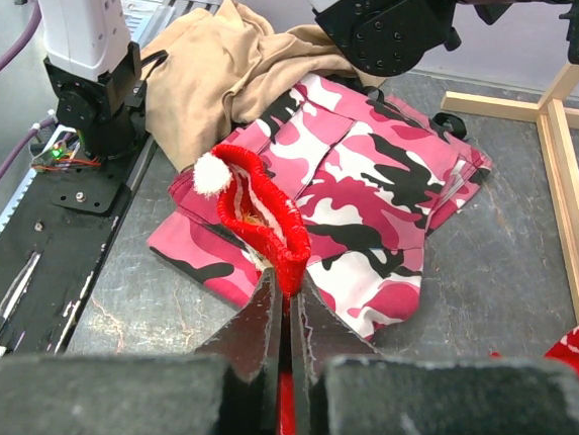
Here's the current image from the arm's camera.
Can you tell how far pixel (395,332) is from the camera? [mm]
About 436 mm
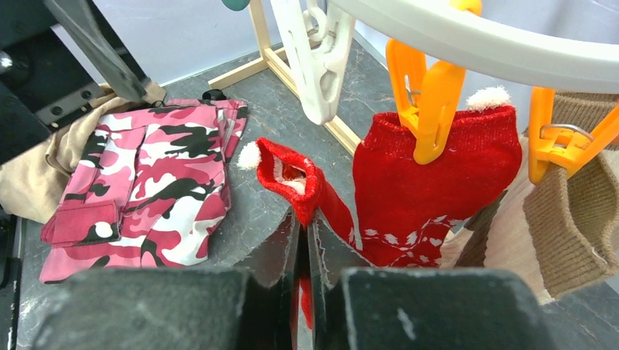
Can you tell how far pixel (596,296) is from the camera? [mm]
About 374 mm
